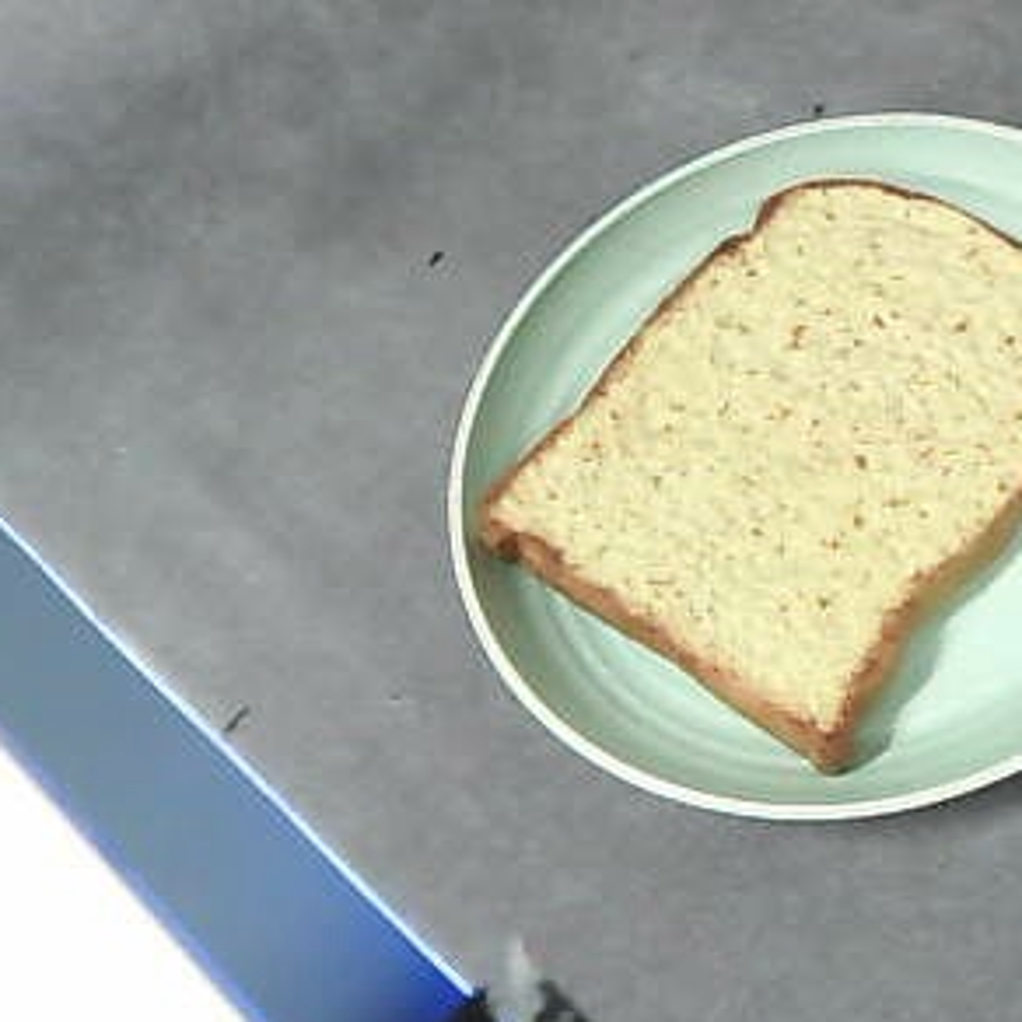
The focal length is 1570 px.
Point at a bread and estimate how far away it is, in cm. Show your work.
Pixel: (813, 446)
Opposite edges: (656, 649), (958, 211)
Apparent span = √((958 - 656)² + (649 - 211)²) = 532 px
True span ≈ 14.2 cm
Depth = focal length × true span / apparent span = 1570 × 14.2 / 532 = 41.9 cm
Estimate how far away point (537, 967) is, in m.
0.40
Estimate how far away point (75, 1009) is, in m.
0.43
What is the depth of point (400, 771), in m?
0.43
